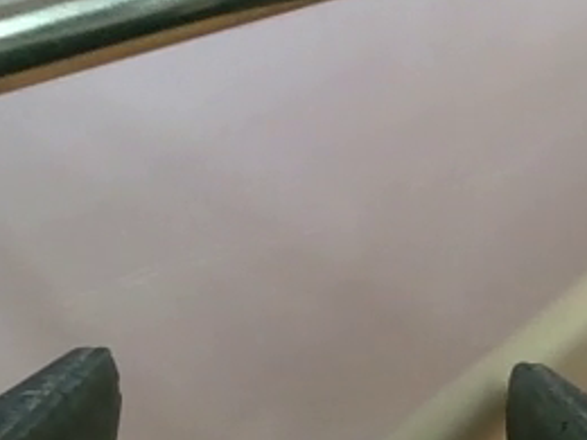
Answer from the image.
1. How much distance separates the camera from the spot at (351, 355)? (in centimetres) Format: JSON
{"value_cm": 60.3}
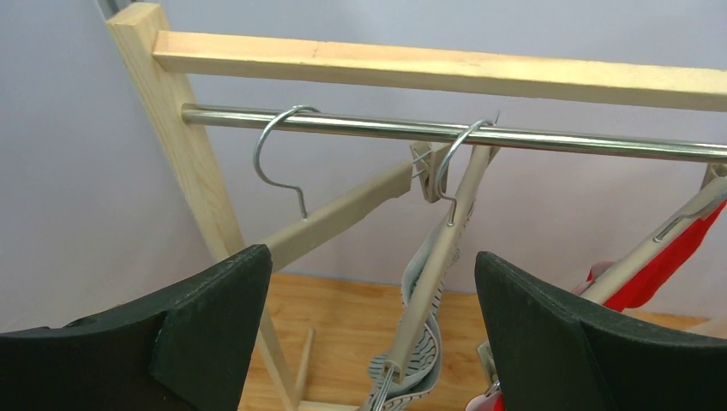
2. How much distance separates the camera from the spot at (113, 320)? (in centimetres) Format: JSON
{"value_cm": 7.5}
